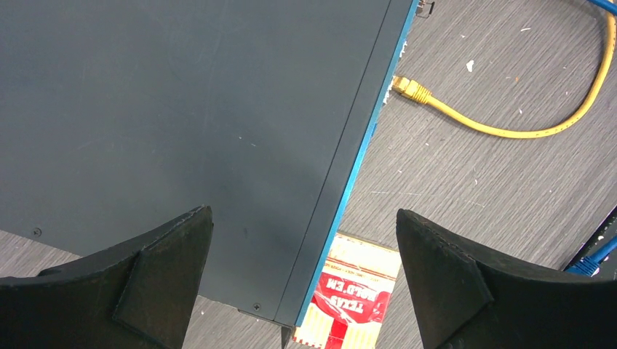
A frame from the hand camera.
end effector lateral offset to the yellow plug seen at <405, 86>: 0.08 m right
the yellow plug seen at <405, 86> camera range: 0.26 m
